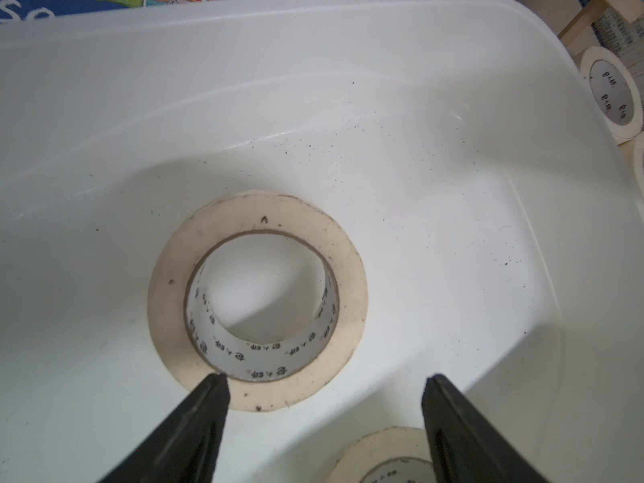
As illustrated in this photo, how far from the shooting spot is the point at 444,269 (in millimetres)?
231

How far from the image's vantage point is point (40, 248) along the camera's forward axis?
0.520 feet

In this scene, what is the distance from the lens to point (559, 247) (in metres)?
0.25

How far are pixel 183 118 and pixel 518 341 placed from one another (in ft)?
1.03

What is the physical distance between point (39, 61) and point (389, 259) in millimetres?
210

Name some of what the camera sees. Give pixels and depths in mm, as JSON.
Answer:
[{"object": "cream masking-tape roll", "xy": [259, 213], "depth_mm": 126}]

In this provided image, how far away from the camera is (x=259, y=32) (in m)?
0.13

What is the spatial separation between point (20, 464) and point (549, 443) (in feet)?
1.14

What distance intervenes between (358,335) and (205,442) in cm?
7.8

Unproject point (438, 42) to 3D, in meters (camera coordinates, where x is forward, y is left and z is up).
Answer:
(0.174, -0.078, 0.124)

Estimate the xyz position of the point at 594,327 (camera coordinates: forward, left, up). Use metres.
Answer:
(0.235, -0.246, -0.073)

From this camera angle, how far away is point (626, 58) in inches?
16.47

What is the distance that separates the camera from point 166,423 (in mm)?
74

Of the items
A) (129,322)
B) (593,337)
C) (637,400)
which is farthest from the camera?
(593,337)

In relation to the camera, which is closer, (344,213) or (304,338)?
(304,338)

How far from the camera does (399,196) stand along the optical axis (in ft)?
0.75

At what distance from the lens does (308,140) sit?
0.688ft

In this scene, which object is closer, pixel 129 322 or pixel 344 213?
pixel 129 322
